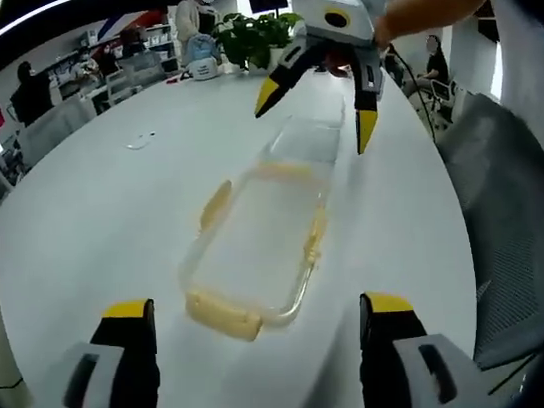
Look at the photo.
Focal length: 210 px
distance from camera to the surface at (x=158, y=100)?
Around 0.60 meters

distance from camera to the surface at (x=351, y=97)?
Around 0.52 meters

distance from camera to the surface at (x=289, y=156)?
Around 0.30 meters

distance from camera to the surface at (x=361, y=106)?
Around 0.20 meters

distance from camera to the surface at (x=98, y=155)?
Around 0.36 meters

